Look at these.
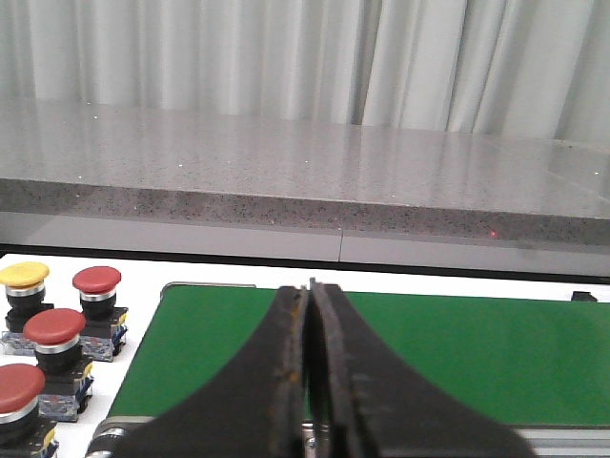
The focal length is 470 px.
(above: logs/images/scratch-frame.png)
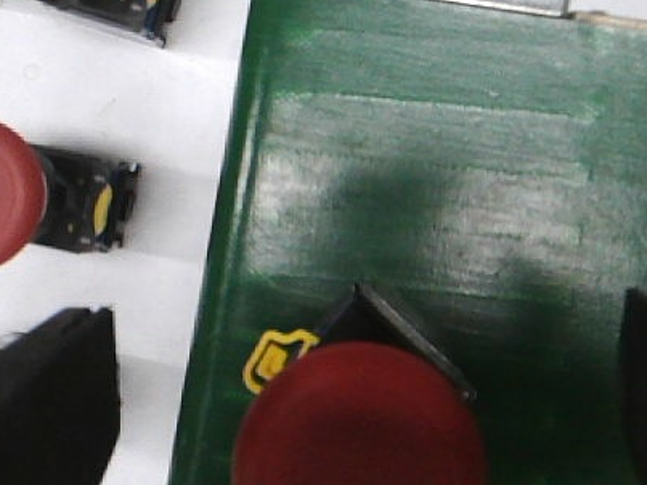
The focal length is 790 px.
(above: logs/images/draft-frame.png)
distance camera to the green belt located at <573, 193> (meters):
0.187
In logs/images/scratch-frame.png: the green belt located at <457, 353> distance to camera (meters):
0.341
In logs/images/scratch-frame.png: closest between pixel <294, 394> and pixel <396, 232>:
pixel <294, 394>
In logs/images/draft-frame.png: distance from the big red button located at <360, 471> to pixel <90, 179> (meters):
0.139
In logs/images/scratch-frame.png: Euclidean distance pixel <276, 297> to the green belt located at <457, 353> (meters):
0.271
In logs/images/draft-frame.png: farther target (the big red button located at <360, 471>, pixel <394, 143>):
pixel <394, 143>
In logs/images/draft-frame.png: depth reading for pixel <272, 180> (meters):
0.195
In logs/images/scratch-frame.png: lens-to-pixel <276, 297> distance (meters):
0.111
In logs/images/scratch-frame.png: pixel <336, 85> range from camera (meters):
1.050
